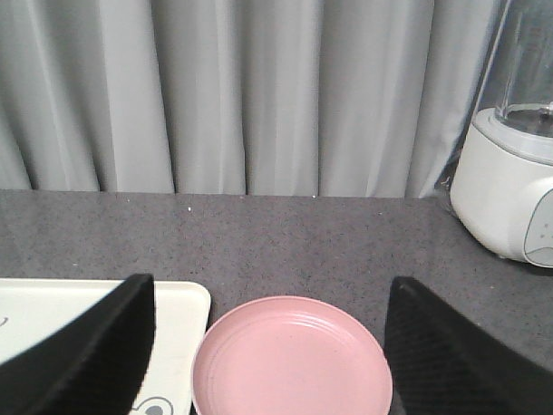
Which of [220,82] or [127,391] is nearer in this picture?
[127,391]

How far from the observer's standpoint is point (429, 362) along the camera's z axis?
0.097 meters

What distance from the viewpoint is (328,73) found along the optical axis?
70.1cm

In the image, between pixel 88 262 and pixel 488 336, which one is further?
pixel 88 262

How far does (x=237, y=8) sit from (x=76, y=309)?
0.455 metres

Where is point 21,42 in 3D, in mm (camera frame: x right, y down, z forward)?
(-384, -250, 673)

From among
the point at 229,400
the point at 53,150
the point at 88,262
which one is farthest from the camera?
the point at 53,150

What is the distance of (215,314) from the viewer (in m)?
0.544

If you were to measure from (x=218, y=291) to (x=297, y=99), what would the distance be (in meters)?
0.325

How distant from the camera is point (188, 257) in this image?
0.641 metres

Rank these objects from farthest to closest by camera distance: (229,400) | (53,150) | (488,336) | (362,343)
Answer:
(53,150) → (362,343) → (229,400) → (488,336)

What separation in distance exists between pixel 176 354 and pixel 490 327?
0.368 metres

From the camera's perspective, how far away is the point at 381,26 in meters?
0.663

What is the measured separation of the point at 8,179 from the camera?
787mm

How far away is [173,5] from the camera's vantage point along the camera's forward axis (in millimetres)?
648

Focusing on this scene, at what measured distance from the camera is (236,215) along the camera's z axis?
29.30 inches

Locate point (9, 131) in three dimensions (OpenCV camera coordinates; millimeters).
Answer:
(-442, -126, 745)

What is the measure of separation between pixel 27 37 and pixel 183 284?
0.443m

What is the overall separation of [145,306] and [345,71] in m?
0.656

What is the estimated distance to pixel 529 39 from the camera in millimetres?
643

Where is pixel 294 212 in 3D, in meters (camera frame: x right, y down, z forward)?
(0.029, 0.009, 0.754)

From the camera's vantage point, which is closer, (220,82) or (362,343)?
(362,343)

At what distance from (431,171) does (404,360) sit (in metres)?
0.718
